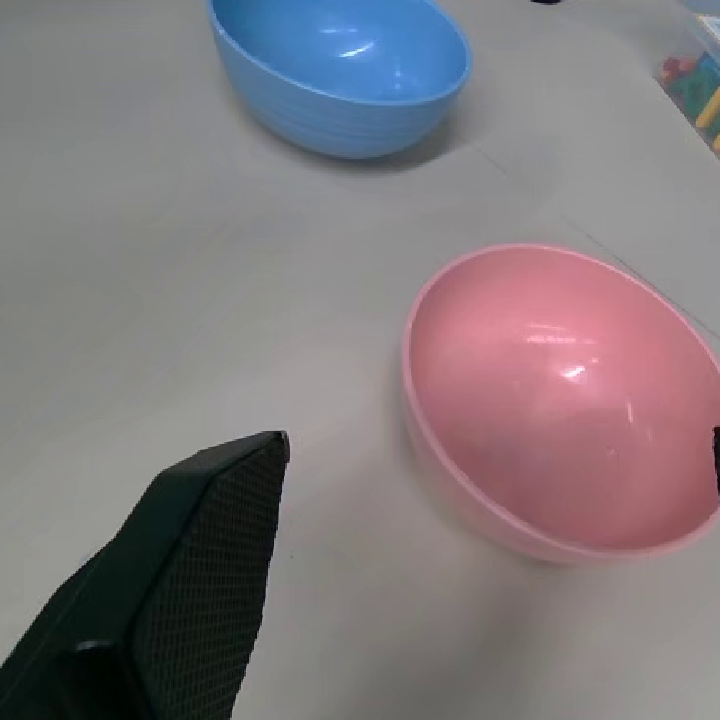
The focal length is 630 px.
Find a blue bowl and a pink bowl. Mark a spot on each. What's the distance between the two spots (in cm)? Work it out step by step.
Blue bowl: pixel (348, 78), depth ~ 36.5 cm
Pink bowl: pixel (566, 400), depth ~ 28.1 cm
Difference in the image plane ~ 21.7 cm
Depth difference = 36.5 - 28.1 = 8.4 cm
Distance = sqrt(difference in the image plane**2 + depth difference**2) = sqrt(21.7**2 + 8.4**2) = 23.3 cm
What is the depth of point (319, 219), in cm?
31.4
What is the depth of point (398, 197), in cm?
34.2
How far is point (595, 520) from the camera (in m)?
0.251
